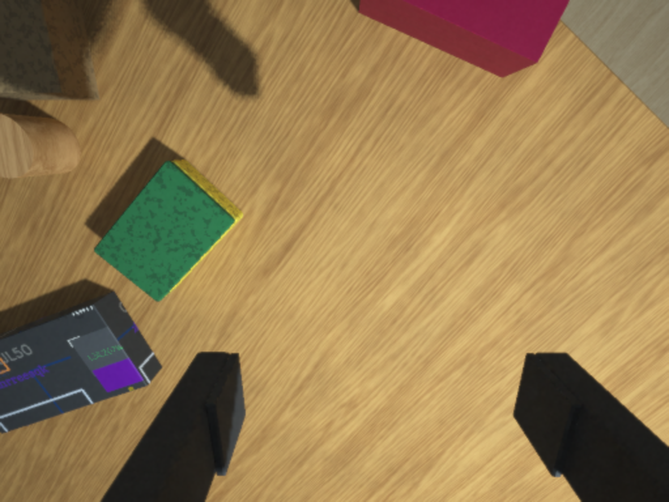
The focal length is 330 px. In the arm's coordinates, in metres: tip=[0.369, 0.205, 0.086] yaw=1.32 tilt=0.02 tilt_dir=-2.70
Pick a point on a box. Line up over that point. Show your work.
Box: at (45, 51)
Spot straight below the gripper: (354, 232)
Gap right in the picture ≈ -0.184 m
Gap up in the picture ≈ 0.117 m
Picture right, in the arm's axes = (cos(yaw), sin(yaw)) = (cos(1.32), sin(1.32)) = (0.248, 0.969)
Picture up, in the arm's axes = (-sin(yaw), cos(yaw)) = (-0.969, 0.248)
Move = gap right × picture right + gap up × picture up = -0.184 × (0.248, 0.969) + 0.117 × (-0.969, 0.248) = (-0.159, -0.149) m
New position = tip + move = (0.369, 0.205) + (-0.159, -0.149) = (0.210, 0.056) m
Length of the move = √((-0.159)² + (-0.149)²) = 0.218 m
Lined up before moving (within 0.02 m)? 0.218 ≥ 0.02, so no
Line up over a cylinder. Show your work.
Cylinder: at (35, 147)
Spot straight below the gripper: (354, 232)
Gap right in the picture ≈ -0.202 m
Gap up in the picture ≈ 0.065 m
Picture right, in the arm's axes = (cos(yaw), sin(yaw)) = (cos(1.32), sin(1.32)) = (0.248, 0.969)
Picture up, in the arm's axes = (-sin(yaw), cos(yaw)) = (-0.969, 0.248)
Move = gap right × picture right + gap up × picture up = -0.202 × (0.248, 0.969) + 0.065 × (-0.969, 0.248) = (-0.113, -0.180) m
New position = tip + move = (0.369, 0.205) + (-0.113, -0.180) = (0.256, 0.025) m
Length of the move = √((-0.113)² + (-0.180)²) = 0.213 m
Lined up before moving (within 0.02 m)? 0.213 ≥ 0.02, so no
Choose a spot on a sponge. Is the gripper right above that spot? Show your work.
Sponge: at (167, 229)
Spot straight below the gripper: (354, 232)
Gap right in the picture ≈ -0.132 m
Gap up in the picture ≈ 0.009 m
Picture right, in the arm's axes = (cos(yaw), sin(yaw)) = (cos(1.32), sin(1.32)) = (0.248, 0.969)
Picture up, in the arm's axes = (-sin(yaw), cos(yaw)) = (-0.969, 0.248)
Move = gap right × picture right + gap up × picture up = -0.132 × (0.248, 0.969) + 0.009 × (-0.969, 0.248) = (-0.041, -0.126) m
New position = tip + move = (0.369, 0.205) + (-0.041, -0.126) = (0.328, 0.079) m
Length of the move = √((-0.041)² + (-0.126)²) = 0.133 m
Lined up (within 0.02 m)? 0.133 ≥ 0.02, so no
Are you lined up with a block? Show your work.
Block: at (476, 28)
Spot straight below the gripper: (354, 232)
Gap right in the picture ≈ 0.062 m
Gap up in the picture ≈ 0.124 m
Picture right, in the arm's axes = (cos(yaw), sin(yaw)) = (cos(1.32), sin(1.32)) = (0.248, 0.969)
Picture up, in the arm's axes = (-sin(yaw), cos(yaw)) = (-0.969, 0.248)
Move = gap right × picture right + gap up × picture up = 0.062 × (0.248, 0.969) + 0.124 × (-0.969, 0.248) = (-0.105, 0.091) m
New position = tip + move = (0.369, 0.205) + (-0.105, 0.091) = (0.264, 0.296) m
Length of the move = √((-0.105)² + 0.091²) = 0.139 m
Lined up (within 0.02 m)? 0.139 ≥ 0.02, so no
